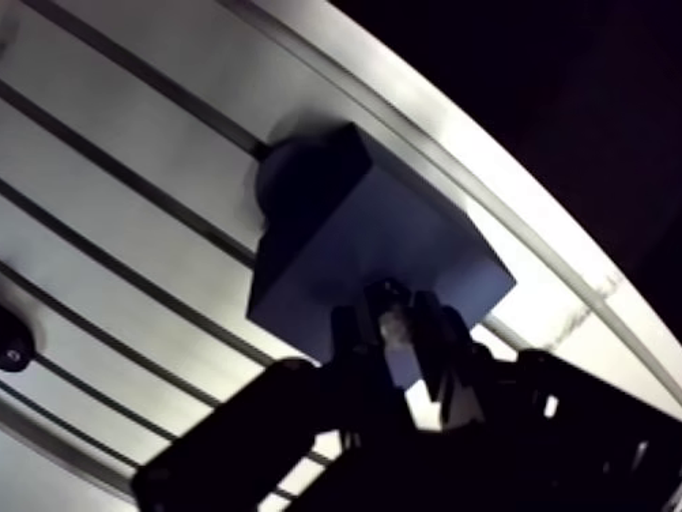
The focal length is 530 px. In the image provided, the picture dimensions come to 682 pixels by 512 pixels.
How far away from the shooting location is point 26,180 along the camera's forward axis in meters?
0.238

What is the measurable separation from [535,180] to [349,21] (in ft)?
0.388

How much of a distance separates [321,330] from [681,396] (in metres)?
0.322

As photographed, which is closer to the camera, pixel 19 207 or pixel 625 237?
pixel 19 207

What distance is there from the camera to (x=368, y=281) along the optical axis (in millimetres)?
183

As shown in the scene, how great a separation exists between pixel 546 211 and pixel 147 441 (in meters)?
0.294

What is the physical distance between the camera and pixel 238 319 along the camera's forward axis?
28.1 centimetres

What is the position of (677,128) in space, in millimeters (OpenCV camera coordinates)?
(774, -289, 989)

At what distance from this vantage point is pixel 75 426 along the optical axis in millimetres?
324

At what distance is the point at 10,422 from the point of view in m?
0.316

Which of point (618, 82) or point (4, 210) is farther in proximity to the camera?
point (618, 82)

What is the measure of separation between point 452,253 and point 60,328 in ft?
0.781

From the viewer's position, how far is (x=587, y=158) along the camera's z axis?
1.024 metres

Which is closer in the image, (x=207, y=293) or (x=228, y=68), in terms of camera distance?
(x=228, y=68)

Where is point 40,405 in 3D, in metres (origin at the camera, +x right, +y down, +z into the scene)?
(-0.214, 0.108, 0.319)

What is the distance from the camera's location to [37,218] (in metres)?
0.251

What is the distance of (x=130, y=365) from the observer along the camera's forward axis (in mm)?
297

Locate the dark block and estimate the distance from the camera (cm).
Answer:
(332, 245), 17.7 cm
